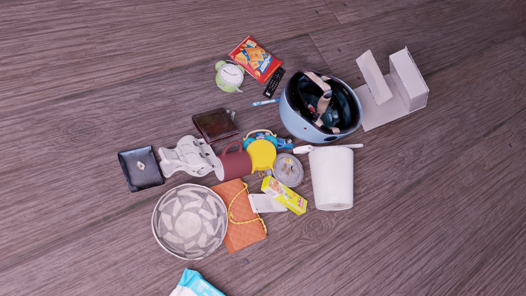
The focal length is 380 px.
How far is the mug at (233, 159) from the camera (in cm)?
101.5
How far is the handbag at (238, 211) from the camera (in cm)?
98.1
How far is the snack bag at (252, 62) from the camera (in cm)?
123.4
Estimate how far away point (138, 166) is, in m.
0.935
